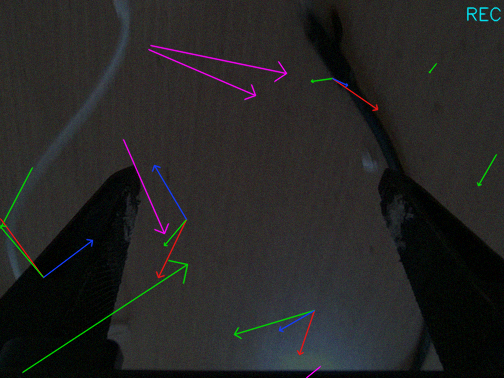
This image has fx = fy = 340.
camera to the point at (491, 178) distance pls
168 mm or so.
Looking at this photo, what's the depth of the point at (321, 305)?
It's about 206 mm away.
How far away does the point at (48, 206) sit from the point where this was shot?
Roughly 201 mm from the viewpoint.
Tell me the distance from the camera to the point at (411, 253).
Looks like 103 mm.
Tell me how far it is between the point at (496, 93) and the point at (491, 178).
40 mm
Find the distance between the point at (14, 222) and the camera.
I'd say 208 mm.
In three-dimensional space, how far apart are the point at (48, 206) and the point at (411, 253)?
About 199 mm.
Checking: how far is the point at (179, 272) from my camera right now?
208 mm.
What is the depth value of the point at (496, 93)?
It's roughly 154 mm from the lens.
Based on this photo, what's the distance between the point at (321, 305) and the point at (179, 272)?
~89 mm
